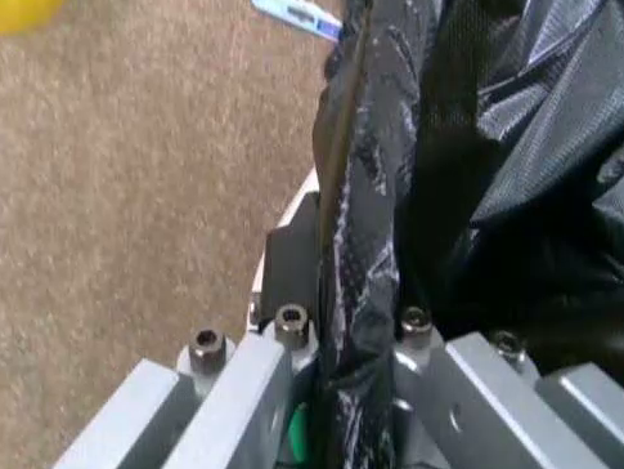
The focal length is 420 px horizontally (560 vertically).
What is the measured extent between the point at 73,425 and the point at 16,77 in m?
0.194

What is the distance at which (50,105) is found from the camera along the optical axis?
0.303 meters

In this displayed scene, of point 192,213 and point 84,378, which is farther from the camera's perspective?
point 192,213

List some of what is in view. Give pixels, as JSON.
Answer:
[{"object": "garbage bag", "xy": [499, 102]}]

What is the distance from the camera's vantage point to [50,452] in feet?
0.875

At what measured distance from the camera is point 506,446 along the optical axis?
0.231 feet

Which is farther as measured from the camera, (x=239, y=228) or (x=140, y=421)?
(x=239, y=228)

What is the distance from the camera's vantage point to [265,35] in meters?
0.408

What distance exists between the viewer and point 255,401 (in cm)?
7.4

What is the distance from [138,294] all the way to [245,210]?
104 millimetres

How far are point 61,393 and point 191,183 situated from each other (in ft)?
0.492

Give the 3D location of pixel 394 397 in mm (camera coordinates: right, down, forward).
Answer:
(18, 27, 94)

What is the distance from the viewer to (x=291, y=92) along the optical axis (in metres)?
0.412

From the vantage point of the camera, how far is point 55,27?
314 millimetres

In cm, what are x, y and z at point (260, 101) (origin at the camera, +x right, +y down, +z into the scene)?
(-4.9, -9.5, 39.4)

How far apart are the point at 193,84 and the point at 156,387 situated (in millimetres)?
318

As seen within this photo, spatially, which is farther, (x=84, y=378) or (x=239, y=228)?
(x=239, y=228)

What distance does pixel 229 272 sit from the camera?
1.145ft
